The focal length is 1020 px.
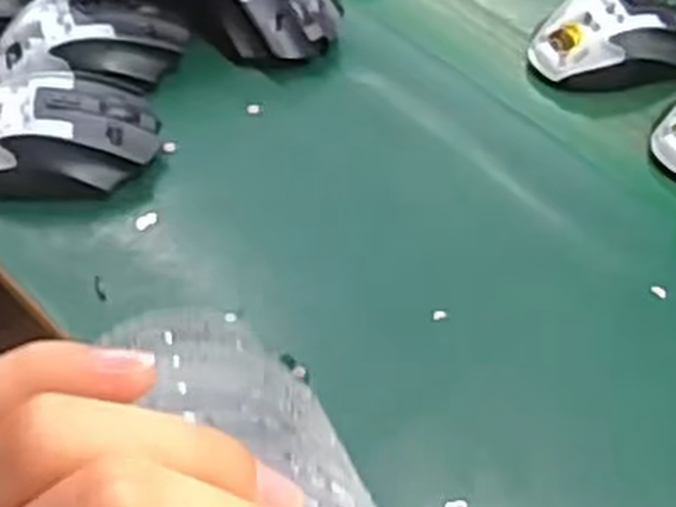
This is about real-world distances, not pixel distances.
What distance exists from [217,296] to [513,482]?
0.610 feet

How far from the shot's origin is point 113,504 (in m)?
0.14

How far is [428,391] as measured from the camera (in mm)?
503

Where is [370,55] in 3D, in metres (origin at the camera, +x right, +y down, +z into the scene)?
(0.022, -0.127, 0.679)

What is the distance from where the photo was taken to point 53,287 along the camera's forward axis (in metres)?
0.54

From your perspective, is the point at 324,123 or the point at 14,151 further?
the point at 324,123

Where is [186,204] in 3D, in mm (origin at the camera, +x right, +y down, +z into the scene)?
(-85, -26, 590)

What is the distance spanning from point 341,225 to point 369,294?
0.176 ft

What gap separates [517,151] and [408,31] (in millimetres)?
133

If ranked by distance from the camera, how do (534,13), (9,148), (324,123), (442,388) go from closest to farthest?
(442,388) < (9,148) < (324,123) < (534,13)

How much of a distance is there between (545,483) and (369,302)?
0.454ft

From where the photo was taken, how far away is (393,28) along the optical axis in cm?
69.8

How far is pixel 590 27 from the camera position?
0.66 m

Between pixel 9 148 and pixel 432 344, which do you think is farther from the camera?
pixel 9 148

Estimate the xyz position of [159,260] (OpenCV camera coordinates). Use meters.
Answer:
(-0.096, 0.005, 0.562)

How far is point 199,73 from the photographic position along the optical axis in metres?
0.66

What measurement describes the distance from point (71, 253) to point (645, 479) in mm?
321

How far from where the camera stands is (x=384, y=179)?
600 millimetres

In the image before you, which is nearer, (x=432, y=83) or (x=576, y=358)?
(x=576, y=358)

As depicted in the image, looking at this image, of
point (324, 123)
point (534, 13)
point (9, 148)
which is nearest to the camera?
point (9, 148)

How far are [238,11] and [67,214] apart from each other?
0.17m

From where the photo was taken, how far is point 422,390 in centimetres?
50.4

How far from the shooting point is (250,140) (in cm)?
62.5
